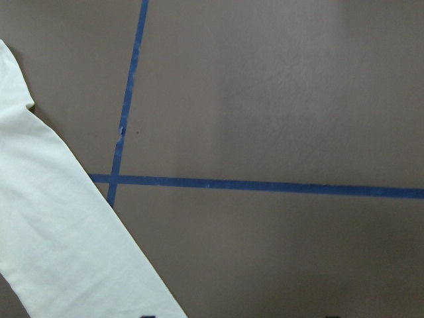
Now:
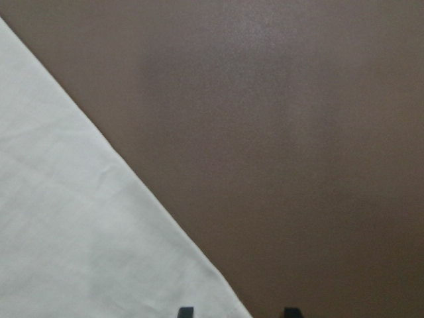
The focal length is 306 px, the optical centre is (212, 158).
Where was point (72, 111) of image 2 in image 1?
[170, 301]
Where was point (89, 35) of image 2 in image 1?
[180, 252]
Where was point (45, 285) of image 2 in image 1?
out of view
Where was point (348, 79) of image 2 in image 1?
[329, 297]
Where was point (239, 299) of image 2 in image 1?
out of view
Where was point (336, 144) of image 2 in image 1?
out of view
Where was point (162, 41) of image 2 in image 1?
[221, 260]
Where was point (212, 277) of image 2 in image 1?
out of view
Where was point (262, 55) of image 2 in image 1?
[279, 276]
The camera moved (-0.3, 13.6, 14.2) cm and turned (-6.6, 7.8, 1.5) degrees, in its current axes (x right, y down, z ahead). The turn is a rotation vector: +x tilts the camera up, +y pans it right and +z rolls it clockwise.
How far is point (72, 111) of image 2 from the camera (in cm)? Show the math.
Same point in image 1: (170, 301)
Lens distortion: small
Corrected for the turn = (170, 301) rotated by (6.6, -7.8, -1.5) degrees = (133, 265)
Parallax in y = 265 - 111 = 154 px
Pixels from centre = 265 - 158 = 107 px
Depth = (focal length * move down - pixels from centre * move ahead) / parallax = (306 * 13.6 - 107 * 14.2) / 154 = (4161.6 - 1519.4) / 154 = 2642.2 / 154 = 17.2 cm
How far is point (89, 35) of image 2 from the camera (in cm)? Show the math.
Same point in image 1: (180, 252)
Lens distortion: small
Corrected for the turn = (180, 252) rotated by (6.6, -7.8, -1.5) degrees = (141, 218)
Parallax in y = 218 - 35 = 183 px
Pixels from centre = 218 - 158 = 60 px
Depth = (focal length * move down - pixels from centre * move ahead) / parallax = (306 * 13.6 - 60 * 14.2) / 183 = (4161.6 - 852) / 183 = 3309.6 / 183 = 18.1 cm
